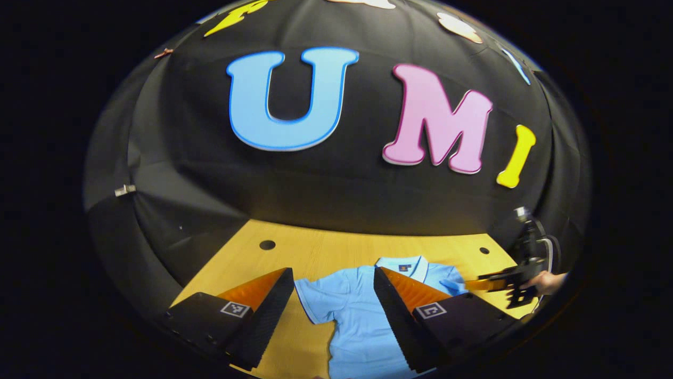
Can you tell how far pixel (x=461, y=283) is from the camera? Reply in plain English.
=> Maybe 31.8 centimeters.
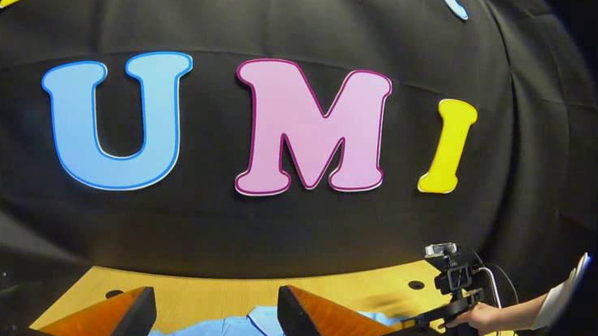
Can you tell how far pixel (x=171, y=73) is from the camera? Reply in plain English.
=> Maybe 40.6 centimeters.
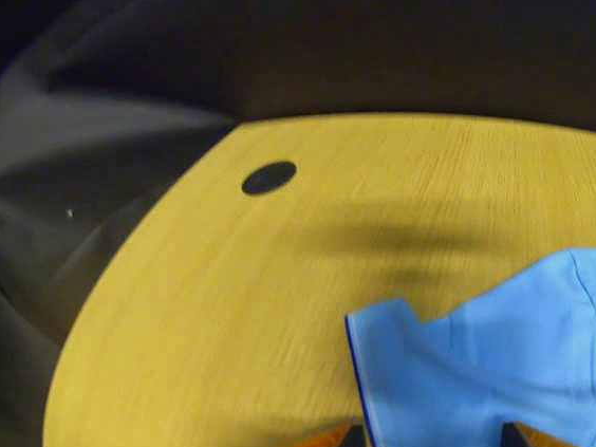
Can you tell how far pixel (x=357, y=165) is from the camera? Reply in plain English.
=> Maybe 28.4 centimeters.
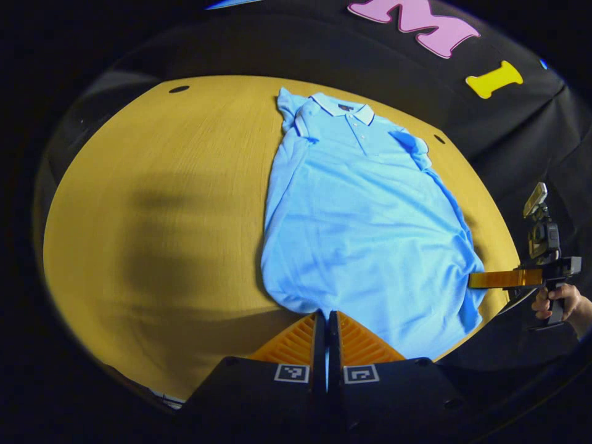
Can you tell how far pixel (x=256, y=104) is from the camera? Reply in plain English.
=> Maybe 31.8 centimeters.
